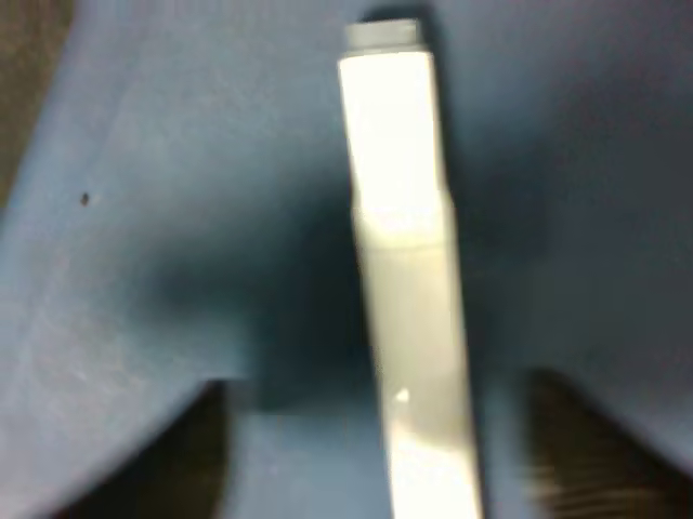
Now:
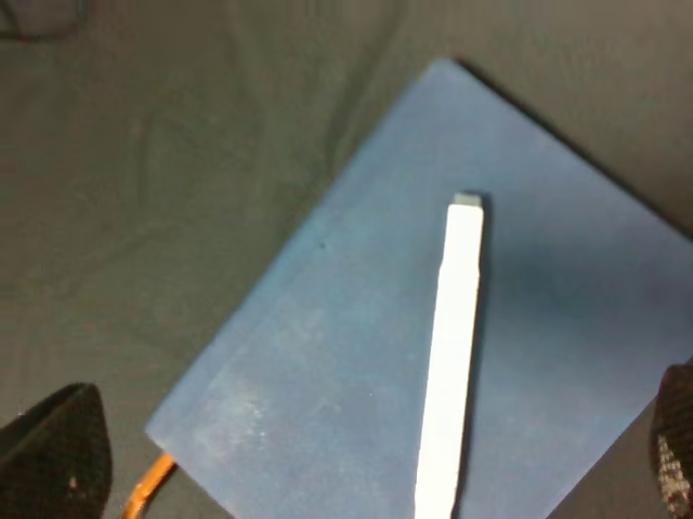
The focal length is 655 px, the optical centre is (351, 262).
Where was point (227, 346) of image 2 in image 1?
out of view
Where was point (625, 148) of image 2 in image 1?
out of view
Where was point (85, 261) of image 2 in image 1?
out of view
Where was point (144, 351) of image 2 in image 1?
out of view
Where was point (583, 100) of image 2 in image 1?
out of view
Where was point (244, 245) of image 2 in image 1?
out of view
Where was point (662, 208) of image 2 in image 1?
out of view
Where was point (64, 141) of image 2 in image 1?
out of view
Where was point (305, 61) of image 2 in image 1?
out of view
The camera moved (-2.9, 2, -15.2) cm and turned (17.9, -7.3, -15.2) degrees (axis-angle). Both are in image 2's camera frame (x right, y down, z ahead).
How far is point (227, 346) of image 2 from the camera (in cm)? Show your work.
Same point in image 1: out of view, so can't triangulate
Depth ~ 29.3 cm
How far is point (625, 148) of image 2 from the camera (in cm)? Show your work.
Same point in image 1: out of view, so can't triangulate
Depth ~ 27.1 cm
